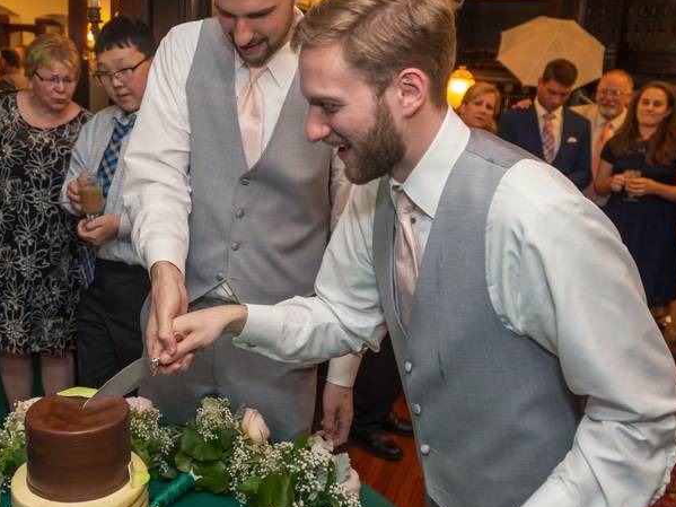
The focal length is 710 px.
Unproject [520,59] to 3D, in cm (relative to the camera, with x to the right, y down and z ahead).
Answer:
(181, -194, 724)

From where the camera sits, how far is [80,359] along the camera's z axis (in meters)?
2.69

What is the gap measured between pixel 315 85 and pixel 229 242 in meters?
0.64

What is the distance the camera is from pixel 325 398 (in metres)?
1.84

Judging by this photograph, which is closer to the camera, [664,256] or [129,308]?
[129,308]

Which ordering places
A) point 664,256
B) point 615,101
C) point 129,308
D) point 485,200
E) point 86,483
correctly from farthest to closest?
point 615,101
point 664,256
point 129,308
point 485,200
point 86,483

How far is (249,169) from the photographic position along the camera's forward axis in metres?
1.71

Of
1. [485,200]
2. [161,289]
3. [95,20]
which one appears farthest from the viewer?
[95,20]

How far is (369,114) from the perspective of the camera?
3.96ft

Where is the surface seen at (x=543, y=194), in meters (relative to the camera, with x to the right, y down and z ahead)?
(0.31, -0.09, 1.13)

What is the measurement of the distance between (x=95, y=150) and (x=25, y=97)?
0.46 m

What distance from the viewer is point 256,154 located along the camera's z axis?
1744 millimetres

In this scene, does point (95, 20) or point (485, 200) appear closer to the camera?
point (485, 200)

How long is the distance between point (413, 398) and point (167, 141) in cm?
90

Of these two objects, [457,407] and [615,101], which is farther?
[615,101]

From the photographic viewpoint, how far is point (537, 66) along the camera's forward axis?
718cm

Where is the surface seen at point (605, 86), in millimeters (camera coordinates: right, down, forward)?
(2052, -1295, 5669)

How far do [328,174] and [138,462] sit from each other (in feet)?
3.06

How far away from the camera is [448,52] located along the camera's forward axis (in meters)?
1.21

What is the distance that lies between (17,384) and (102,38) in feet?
5.10

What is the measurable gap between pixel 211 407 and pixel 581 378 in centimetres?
81

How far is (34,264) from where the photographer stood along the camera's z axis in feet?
9.06

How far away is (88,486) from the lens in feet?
3.22
